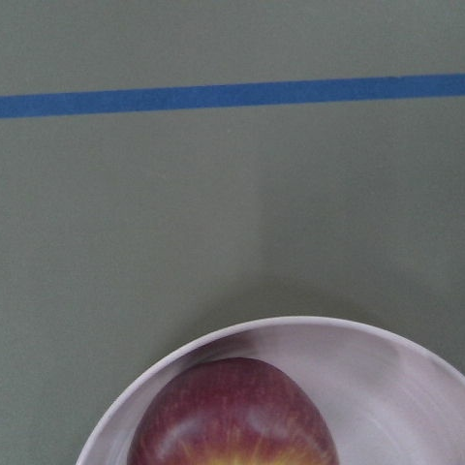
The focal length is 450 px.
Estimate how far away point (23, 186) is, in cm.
20.8
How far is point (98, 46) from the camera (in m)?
0.20
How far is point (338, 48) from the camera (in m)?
0.20
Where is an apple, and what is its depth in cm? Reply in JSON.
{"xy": [230, 411], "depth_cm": 14.7}
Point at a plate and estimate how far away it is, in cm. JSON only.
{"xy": [396, 406], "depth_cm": 20.1}
